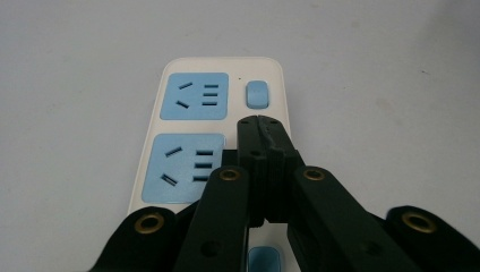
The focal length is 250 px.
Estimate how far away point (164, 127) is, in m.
0.12
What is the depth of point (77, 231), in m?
0.12
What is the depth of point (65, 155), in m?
0.15
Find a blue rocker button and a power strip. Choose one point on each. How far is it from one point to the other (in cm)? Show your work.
Blue rocker button: at (257, 94), depth ~ 12.8 cm
Power strip: at (193, 121), depth ~ 12.2 cm
Gap across the image ~ 3.5 cm
Depth gap = 12.8 - 12.2 = 0.6 cm
Total distance = sqrt(gap across the image**2 + depth gap**2) = sqrt(3.5**2 + 0.6**2) = 3.6 cm
